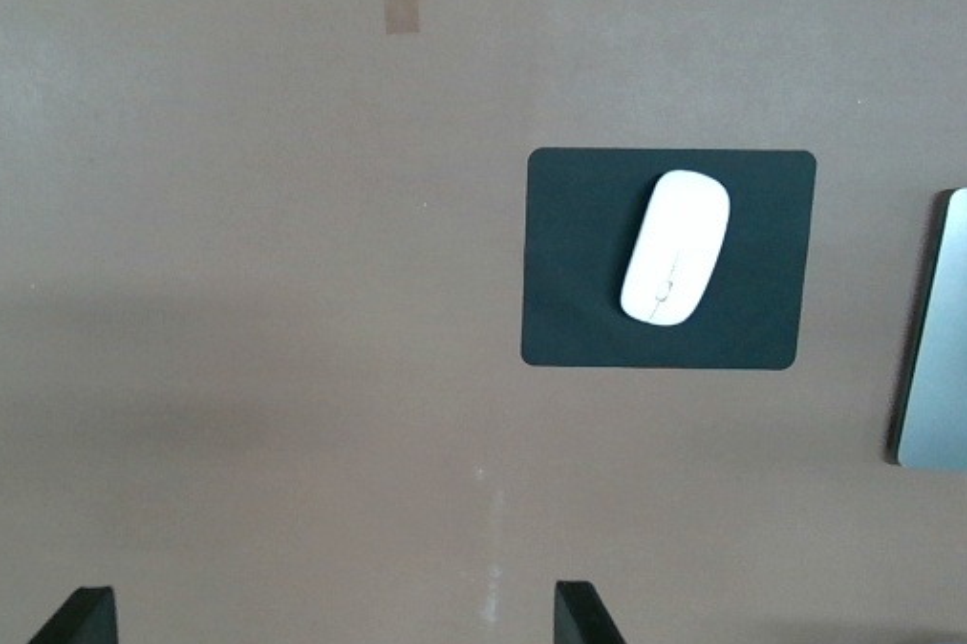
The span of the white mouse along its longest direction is 11.1 centimeters.
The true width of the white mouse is 5.8 centimeters.
